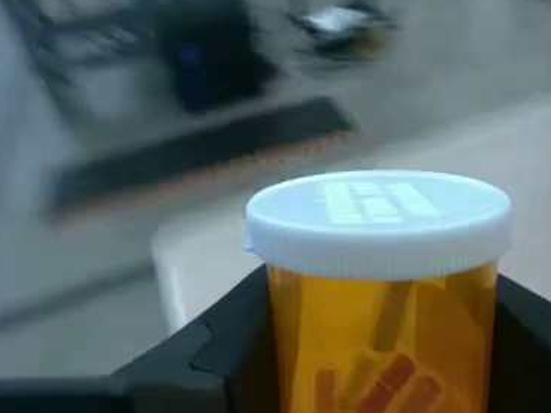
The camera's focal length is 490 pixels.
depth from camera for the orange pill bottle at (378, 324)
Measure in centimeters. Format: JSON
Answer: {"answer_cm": 6.6}
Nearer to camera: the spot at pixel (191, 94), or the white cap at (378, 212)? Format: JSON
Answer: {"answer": "white cap at (378, 212)"}
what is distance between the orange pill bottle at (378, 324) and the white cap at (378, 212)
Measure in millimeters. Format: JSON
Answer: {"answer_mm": 16}
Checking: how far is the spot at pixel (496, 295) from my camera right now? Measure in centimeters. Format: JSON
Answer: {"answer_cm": 8.0}
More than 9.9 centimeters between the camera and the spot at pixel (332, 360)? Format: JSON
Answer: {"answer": false}
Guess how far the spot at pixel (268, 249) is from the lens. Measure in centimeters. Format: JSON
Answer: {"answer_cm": 7.2}
